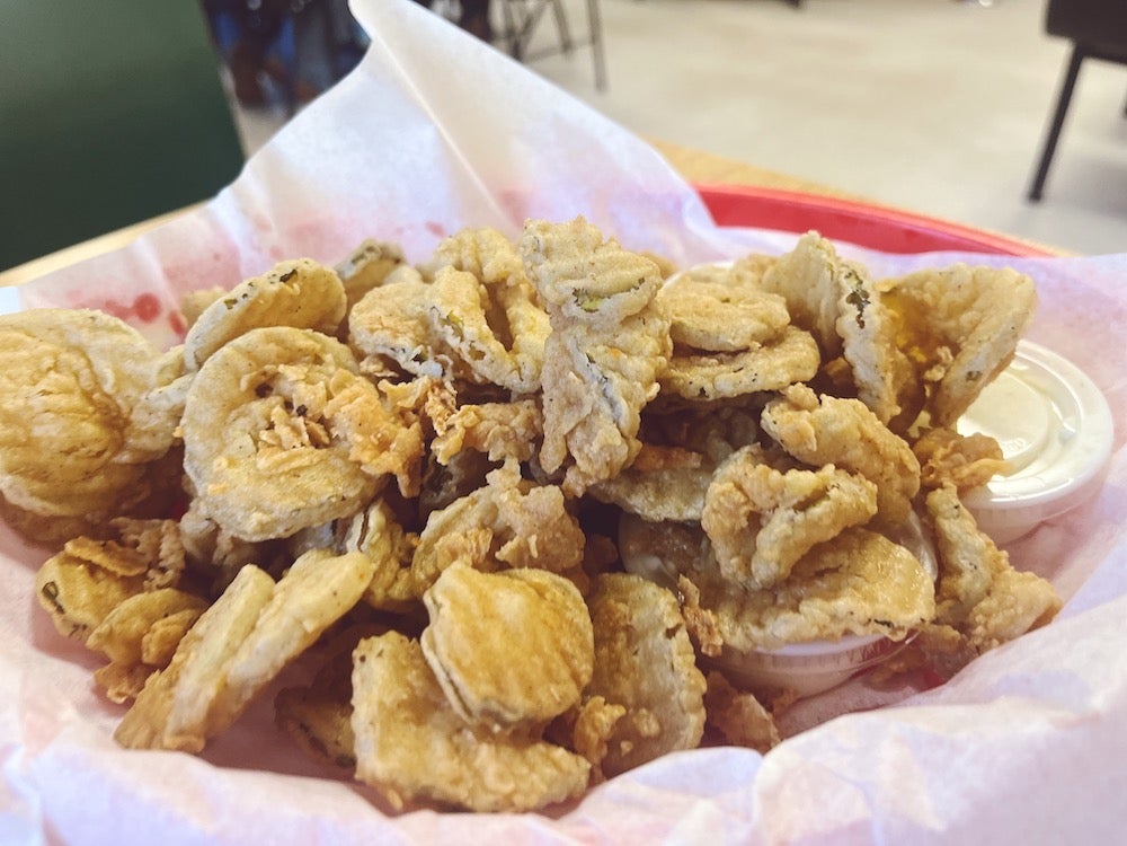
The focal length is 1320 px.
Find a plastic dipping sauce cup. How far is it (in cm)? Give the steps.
Position in the image: (1038, 442)
Edges: (1015, 539), (1056, 354)
Size in pixels = √((1056 − 1015)² + (539 − 354)²) = 189 px
Actual size ≈ 4.5 cm
Distance = focal length × actual size ÷ size in pixels = 1320 × 4.5 ÷ 189 = 31.4 cm
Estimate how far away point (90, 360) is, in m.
0.297
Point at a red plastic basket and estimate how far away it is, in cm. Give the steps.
Position in the image: (851, 221)
Edges: (702, 197), (1047, 252)
Size in pixels = √((1047 − 702)² + (252 − 197)²) = 349 px
Actual size ≈ 10.6 cm
Distance = focal length × actual size ÷ size in pixels = 1320 × 10.6 ÷ 349 = 40.1 cm
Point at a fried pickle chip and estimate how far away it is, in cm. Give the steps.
Position in the image: (595, 349)
Edges: (582, 218), (600, 479)
Size in pixels = √((600 − 582)² + (479 − 218)²) = 262 px
Actual size ≈ 5.3 cm
Distance = focal length × actual size ÷ size in pixels = 1320 × 5.3 ÷ 262 = 26.7 cm
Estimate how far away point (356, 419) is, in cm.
27.9
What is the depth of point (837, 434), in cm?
26.6
